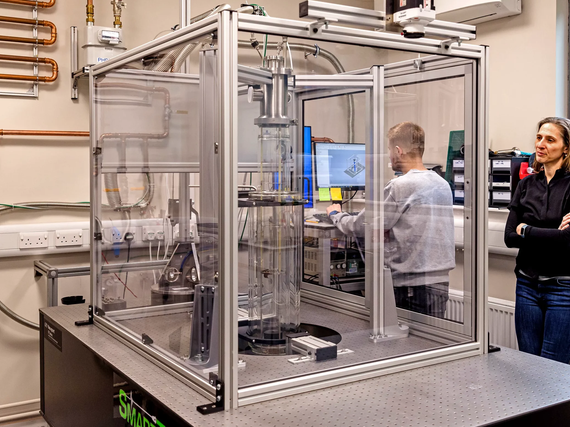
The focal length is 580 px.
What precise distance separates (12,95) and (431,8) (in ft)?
7.31

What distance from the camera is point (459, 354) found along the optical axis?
5.21 ft

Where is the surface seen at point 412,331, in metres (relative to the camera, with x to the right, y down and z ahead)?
(0.36, 0.33, 1.63)

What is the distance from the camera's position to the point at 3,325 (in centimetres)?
287

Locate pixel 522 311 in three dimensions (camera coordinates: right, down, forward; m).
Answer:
(1.08, 0.44, 2.62)

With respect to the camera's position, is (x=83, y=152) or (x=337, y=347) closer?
(x=337, y=347)

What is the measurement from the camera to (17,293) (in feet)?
9.52

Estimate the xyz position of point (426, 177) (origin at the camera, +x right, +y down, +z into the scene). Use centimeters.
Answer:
(39, -10, 159)

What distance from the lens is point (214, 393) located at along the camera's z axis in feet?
4.06

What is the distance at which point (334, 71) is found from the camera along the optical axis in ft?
4.83

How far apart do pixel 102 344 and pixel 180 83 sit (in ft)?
2.59

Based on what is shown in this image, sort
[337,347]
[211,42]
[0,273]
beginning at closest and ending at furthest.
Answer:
[211,42], [337,347], [0,273]

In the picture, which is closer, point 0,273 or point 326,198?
point 326,198

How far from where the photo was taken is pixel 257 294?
4.82 ft

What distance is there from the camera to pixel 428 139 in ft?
5.18

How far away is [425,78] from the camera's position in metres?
1.57

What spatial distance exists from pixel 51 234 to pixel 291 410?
209 centimetres

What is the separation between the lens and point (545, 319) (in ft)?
8.32

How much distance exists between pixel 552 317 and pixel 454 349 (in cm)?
116

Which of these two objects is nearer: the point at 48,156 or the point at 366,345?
the point at 366,345

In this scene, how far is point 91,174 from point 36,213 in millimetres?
1192

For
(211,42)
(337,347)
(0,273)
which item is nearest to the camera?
(211,42)

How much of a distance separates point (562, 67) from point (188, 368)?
2.64 metres
